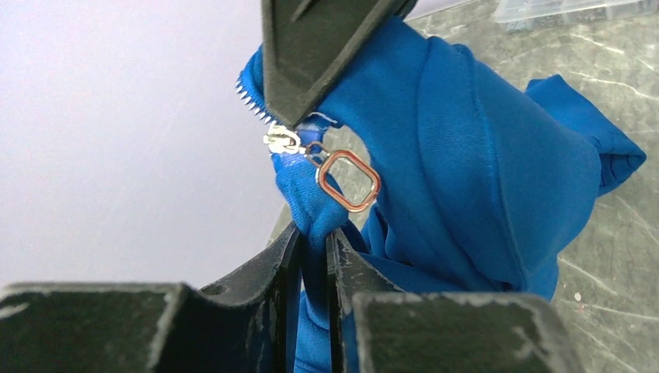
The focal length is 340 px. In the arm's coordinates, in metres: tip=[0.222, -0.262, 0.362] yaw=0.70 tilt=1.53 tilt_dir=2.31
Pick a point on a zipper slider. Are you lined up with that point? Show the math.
Zipper slider: at (282, 140)
Spot straight below the gripper: (527, 350)
Error right in the picture ~ 0.020 m, after correcting for the viewing angle (in raw pixels, the point is left of the landing spot)
Error up in the picture ~ 0.010 m
Picture right, in the arm's axes = (cos(yaw), sin(yaw)) = (cos(0.70), sin(0.70)) = (0.765, 0.644)
Picture up, in the arm's axes = (-sin(yaw), cos(yaw)) = (-0.644, 0.765)
Move = error right * picture right + error up * picture up = 0.020 * (0.765, 0.644) + 0.010 * (-0.644, 0.765) = (0.009, 0.021) m
Goal = tip + move = (0.222, -0.262) + (0.009, 0.021) = (0.231, -0.241) m
Length of the move = sqrt(0.009**2 + 0.021**2) = 0.023 m
Lined up (within 0.02 m)? 0.023 >= 0.02, so no
